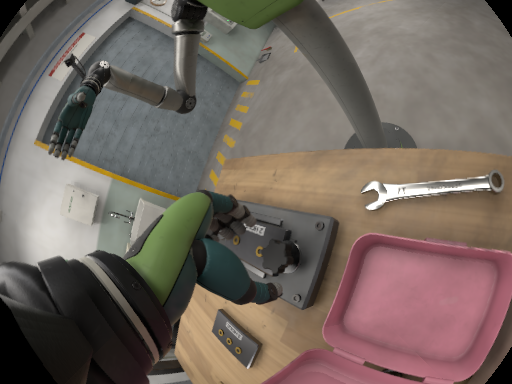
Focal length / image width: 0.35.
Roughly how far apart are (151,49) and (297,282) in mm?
3371

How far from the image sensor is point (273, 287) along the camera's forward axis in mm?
141

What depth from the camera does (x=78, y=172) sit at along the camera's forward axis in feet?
4.584

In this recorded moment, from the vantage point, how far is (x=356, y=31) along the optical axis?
4.419ft

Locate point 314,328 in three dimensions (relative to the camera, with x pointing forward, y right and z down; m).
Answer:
(0.194, 0.082, 0.192)

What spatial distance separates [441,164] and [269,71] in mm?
2974

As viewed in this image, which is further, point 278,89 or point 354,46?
point 278,89

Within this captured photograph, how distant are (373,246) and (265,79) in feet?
9.449

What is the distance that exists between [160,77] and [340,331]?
3.154 m

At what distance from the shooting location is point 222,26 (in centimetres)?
226.4

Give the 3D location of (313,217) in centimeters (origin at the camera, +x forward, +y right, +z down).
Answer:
(23.0, 7.6, 3.4)

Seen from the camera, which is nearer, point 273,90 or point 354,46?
point 354,46

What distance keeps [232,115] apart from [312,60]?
99.55 inches

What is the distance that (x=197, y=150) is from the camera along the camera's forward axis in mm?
2683

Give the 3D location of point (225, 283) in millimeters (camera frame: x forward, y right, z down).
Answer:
(94, -18, 53)

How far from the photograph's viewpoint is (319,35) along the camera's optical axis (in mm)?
341

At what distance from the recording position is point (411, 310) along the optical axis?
116mm

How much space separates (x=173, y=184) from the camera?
247.6 cm

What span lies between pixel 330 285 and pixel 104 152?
8.841 feet

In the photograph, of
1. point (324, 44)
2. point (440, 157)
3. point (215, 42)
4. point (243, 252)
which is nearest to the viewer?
point (440, 157)

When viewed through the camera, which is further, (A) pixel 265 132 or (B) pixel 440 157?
(A) pixel 265 132

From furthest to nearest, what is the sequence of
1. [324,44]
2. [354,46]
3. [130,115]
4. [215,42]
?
[215,42], [130,115], [354,46], [324,44]

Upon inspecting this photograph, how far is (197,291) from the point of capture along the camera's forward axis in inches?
16.41
